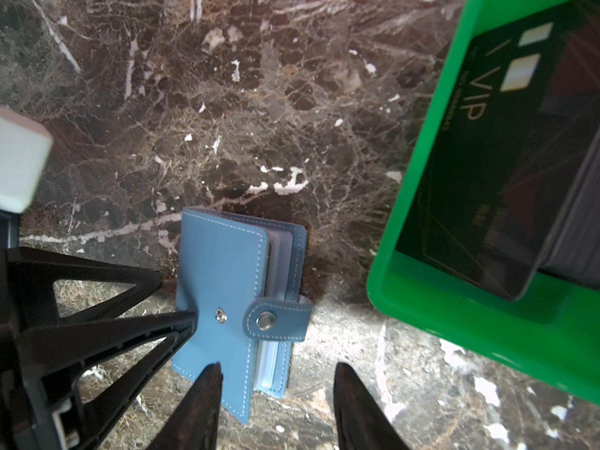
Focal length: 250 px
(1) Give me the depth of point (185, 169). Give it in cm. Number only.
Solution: 17.0
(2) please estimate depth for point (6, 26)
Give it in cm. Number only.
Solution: 20.7
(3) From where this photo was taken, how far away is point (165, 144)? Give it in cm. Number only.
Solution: 17.3
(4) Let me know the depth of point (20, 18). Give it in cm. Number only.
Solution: 20.2
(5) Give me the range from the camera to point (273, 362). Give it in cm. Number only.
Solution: 15.3
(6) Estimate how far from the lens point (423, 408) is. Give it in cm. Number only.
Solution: 14.2
